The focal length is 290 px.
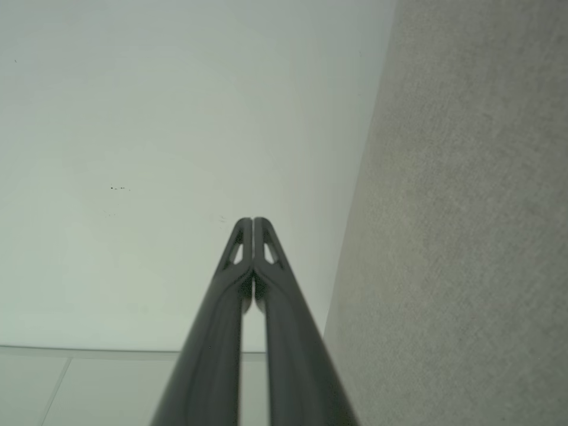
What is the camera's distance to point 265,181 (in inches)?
22.77

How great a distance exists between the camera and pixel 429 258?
228 millimetres

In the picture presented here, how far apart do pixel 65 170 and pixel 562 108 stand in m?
0.68

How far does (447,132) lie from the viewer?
0.21 meters

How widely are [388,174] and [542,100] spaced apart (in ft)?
0.48

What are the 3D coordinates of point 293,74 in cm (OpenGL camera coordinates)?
(1.6, 23.7, -49.4)

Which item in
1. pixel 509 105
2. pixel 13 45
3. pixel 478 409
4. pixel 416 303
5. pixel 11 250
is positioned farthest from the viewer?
pixel 11 250

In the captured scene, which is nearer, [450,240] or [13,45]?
[450,240]

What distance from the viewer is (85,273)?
0.63 meters

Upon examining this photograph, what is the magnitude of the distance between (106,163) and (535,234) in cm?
60.4

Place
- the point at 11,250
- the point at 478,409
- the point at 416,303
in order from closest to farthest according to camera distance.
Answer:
the point at 478,409 < the point at 416,303 < the point at 11,250

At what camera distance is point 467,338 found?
192 mm

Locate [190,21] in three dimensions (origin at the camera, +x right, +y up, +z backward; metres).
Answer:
(-0.149, 0.308, -0.438)

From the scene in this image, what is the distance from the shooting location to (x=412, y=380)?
24.9 centimetres

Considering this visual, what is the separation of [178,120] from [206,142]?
0.06 metres

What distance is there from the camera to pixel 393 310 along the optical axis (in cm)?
27.9

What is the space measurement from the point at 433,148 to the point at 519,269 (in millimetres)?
100

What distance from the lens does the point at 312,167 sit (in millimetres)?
578

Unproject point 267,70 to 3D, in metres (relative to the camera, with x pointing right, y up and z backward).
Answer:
(-0.028, 0.243, -0.485)

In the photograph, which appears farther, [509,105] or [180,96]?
[180,96]

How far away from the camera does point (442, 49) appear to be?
0.691ft

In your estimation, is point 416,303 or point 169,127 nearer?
point 416,303

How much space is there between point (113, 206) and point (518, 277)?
0.63 meters
